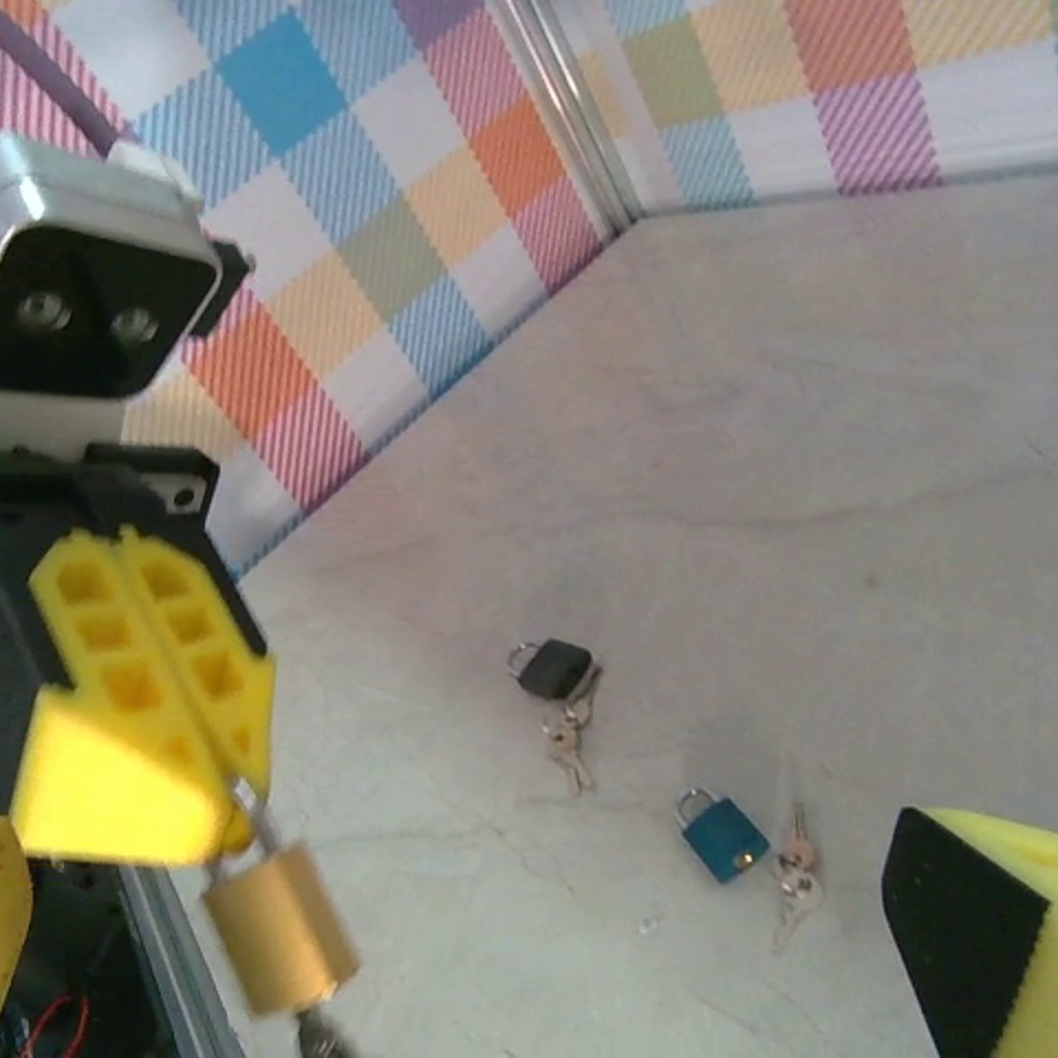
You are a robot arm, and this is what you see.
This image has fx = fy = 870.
Would the NumPy slice img[:, :img.shape[1] // 2] include the brass padlock at (278, 924)?
yes
Suppose the robot wants the small blue padlock at (728, 843) dead centre in its view. Should it rotate the camera left or right?
right
Suppose you trimmed away the right half of the picture. Would most of the brass padlock at (278, 924) remain?
yes
For someone standing across from the camera and looking straight back at it, is the small blue padlock at (728, 843) to the right or left of the small black padlock at (552, 671)?
left
